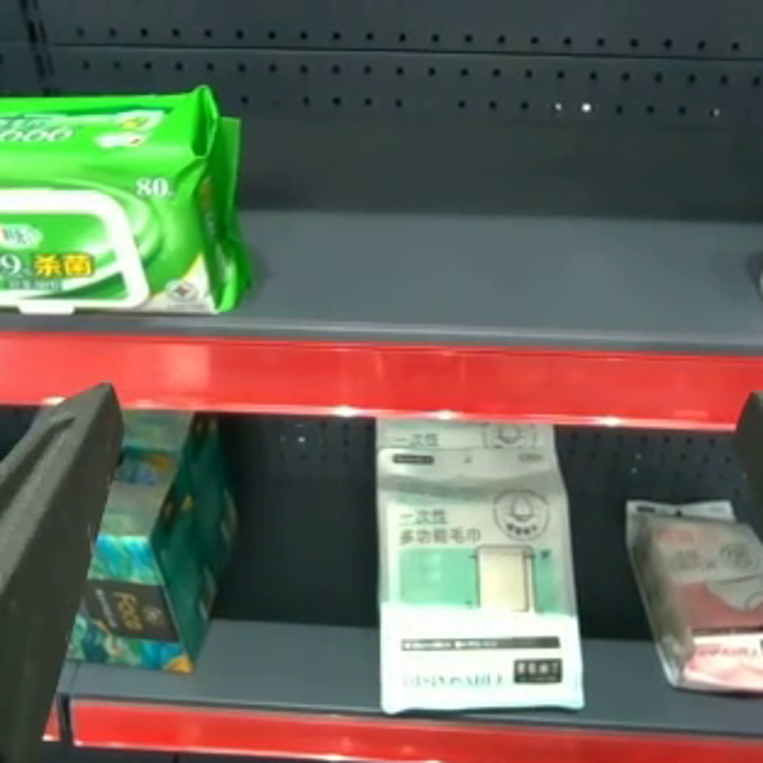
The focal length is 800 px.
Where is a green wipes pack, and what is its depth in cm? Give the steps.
Position in the image: (42, 205)
Opposite edges: (18, 97), (23, 309)
Size in pixels = √((23 - 18)² + (309 - 97)²) = 212 px
Actual size ≈ 10.4 cm
Depth = focal length × actual size / size in pixels = 800 × 10.4 / 212 = 39.2 cm
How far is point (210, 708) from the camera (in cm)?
70.0
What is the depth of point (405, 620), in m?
0.69
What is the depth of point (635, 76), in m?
0.60
